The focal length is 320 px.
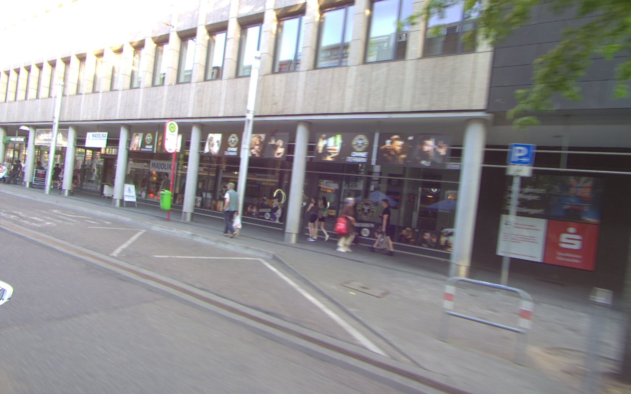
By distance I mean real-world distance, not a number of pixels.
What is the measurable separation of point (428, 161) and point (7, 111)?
27.8 m

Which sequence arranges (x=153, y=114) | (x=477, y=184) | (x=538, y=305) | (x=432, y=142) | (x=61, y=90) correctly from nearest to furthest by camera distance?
(x=538, y=305) < (x=477, y=184) < (x=432, y=142) < (x=153, y=114) < (x=61, y=90)

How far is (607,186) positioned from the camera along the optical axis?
900 cm

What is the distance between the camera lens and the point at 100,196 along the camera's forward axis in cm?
2207

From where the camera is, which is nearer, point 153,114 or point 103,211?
point 103,211

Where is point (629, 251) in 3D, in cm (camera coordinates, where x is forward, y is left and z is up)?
(870, -838, -119)

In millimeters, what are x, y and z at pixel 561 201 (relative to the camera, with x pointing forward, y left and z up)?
(9485, -7156, 135)

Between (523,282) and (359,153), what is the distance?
569 centimetres

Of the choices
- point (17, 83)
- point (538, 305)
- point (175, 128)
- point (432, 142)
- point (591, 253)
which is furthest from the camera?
point (17, 83)

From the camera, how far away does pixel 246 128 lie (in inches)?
424

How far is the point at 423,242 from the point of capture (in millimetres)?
11577

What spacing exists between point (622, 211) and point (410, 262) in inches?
227

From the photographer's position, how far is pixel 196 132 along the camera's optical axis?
42.5 feet

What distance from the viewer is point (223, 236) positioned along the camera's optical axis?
394 inches

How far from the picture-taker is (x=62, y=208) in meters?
13.4

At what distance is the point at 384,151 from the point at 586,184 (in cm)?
583

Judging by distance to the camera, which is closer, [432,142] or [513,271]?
[432,142]

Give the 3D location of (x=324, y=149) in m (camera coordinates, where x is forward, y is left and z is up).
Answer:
(10.10, -0.23, 1.70)

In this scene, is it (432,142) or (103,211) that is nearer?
(432,142)

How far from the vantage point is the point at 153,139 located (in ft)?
47.3

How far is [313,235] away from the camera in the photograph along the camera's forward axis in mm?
11635

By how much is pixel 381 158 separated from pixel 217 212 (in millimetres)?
10181

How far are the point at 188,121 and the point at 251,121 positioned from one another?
3713mm
